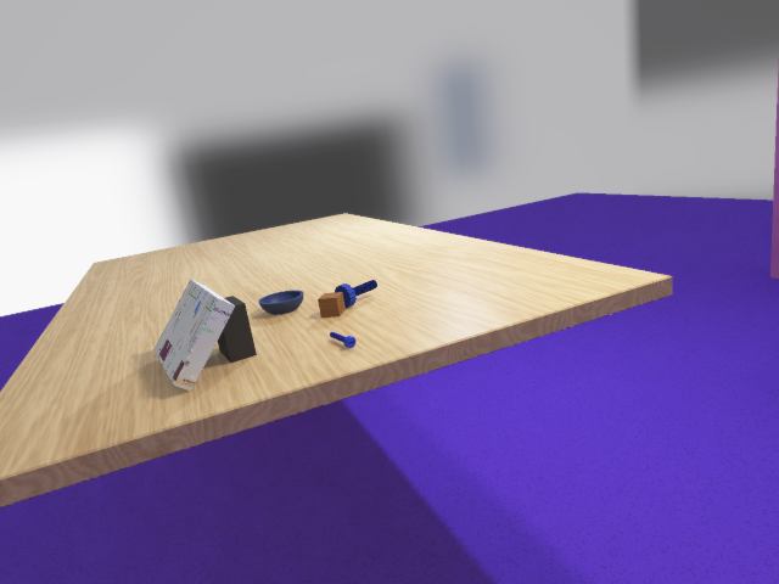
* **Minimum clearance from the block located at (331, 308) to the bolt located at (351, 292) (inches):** 0.3 inches
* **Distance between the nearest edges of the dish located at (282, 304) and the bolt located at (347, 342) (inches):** 6.8 inches
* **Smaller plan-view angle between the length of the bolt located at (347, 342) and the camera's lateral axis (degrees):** 55°
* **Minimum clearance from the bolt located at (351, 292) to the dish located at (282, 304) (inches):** 2.3 inches
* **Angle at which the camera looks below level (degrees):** 15°
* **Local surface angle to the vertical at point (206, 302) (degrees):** 40°
